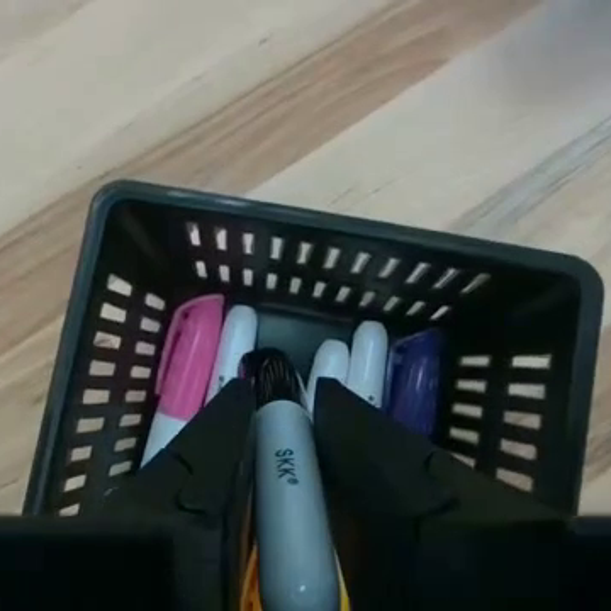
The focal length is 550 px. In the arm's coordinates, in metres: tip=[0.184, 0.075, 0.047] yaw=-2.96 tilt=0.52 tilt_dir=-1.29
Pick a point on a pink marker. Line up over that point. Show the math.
Pink marker: pixel (184, 367)
Going straight down, the gripper lands at: (281, 406)
Offset right in the image ≈ -0.029 m
Offset up in the image ≈ 0.011 m
Image right, in the arm's axes = (cos(yaw), sin(yaw)) = (cos(-2.96), sin(-2.96)) = (-0.984, -0.181)
Image up, in the arm's axes = (-sin(yaw), cos(yaw)) = (0.181, -0.984)
Move = offset right * image right + offset up * image up = -0.029 * (-0.984, -0.181) + 0.011 * (0.181, -0.984) = (0.031, -0.006) m
Goal = tip + move = (0.184, 0.075) + (0.031, -0.006) = (0.215, 0.069) m
Length of the move = sqrt(0.031^2 + (-0.006)^2) = 0.032 m
Lined up before the move (within 0.02 m)? 0.032 >= 0.02, so no
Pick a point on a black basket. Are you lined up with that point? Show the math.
Black basket: pixel (516, 297)
Going straight down, the gripper lands at: (281, 406)
Offset right in the image ≈ 0.057 m
Offset up in the image ≈ 0.026 m
Image right, in the arm's axes = (cos(yaw), sin(yaw)) = (cos(-2.96), sin(-2.96)) = (-0.984, -0.181)
Image up, in the arm's axes = (-sin(yaw), cos(yaw)) = (0.181, -0.984)
Move = offset right * image right + offset up * image up = 0.057 * (-0.984, -0.181) + 0.026 * (0.181, -0.984) = (-0.051, -0.036) m
Goal = tip + move = (0.184, 0.075) + (-0.051, -0.036) = (0.133, 0.039) m
Length of the move = sqrt((-0.051)^2 + (-0.036)^2) = 0.062 m
Lined up (within 0.02 m)? 0.062 >= 0.02, so no
